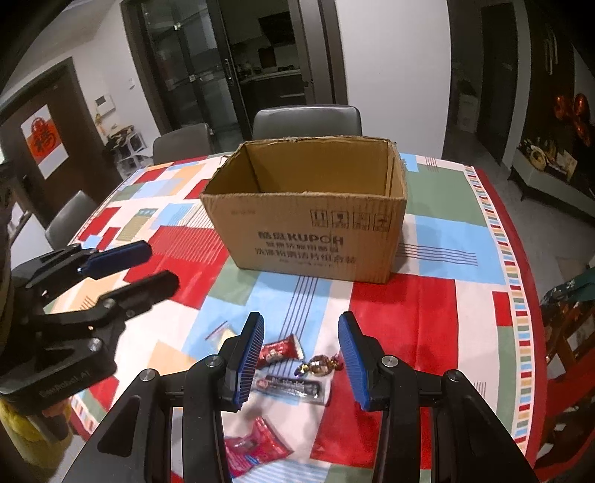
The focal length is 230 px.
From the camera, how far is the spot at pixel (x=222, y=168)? 28.9 centimeters
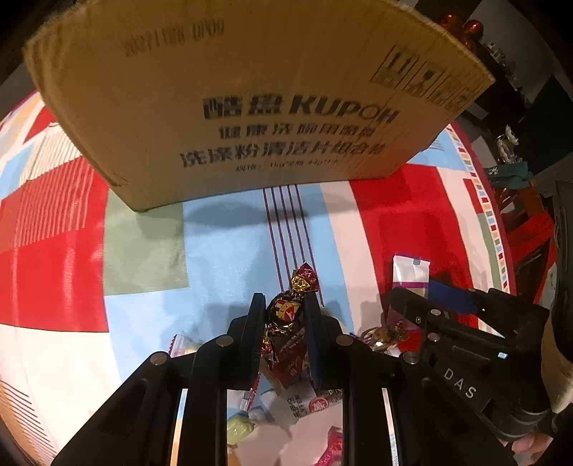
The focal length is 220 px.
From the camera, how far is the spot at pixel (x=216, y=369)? 6.3 centimeters
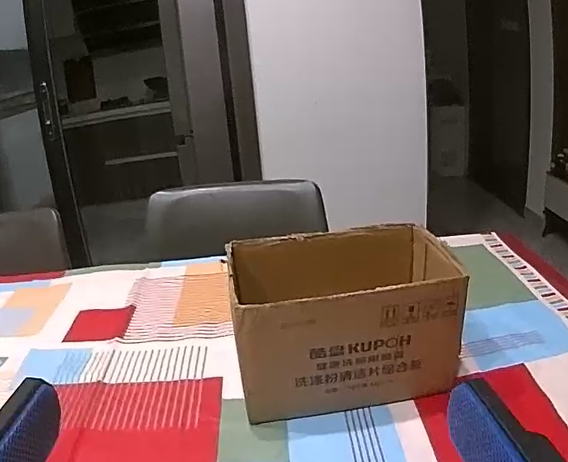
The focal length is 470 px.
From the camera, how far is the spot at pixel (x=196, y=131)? 177.6 centimeters
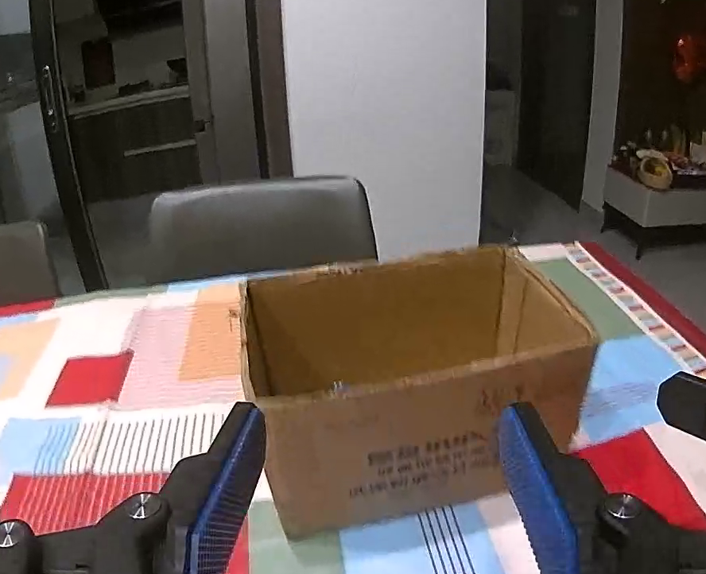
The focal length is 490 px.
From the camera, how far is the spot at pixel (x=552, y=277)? 66.4 centimeters
